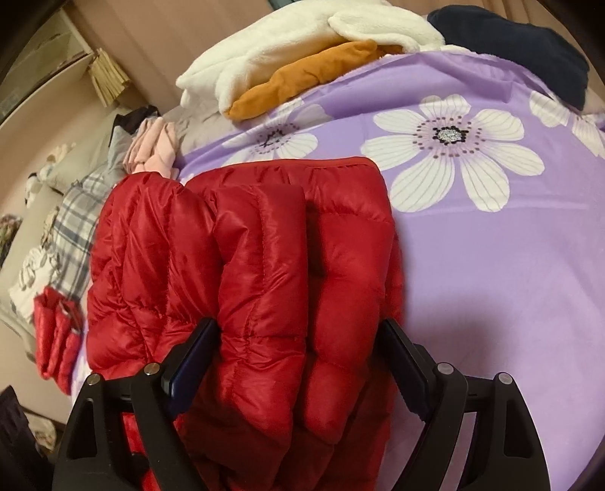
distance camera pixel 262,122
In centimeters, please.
37.4
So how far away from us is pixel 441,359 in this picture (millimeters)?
116
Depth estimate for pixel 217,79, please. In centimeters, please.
33.3
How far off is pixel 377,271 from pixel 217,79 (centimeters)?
47.0
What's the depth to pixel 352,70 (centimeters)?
27.6
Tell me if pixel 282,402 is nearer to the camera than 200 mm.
Yes.
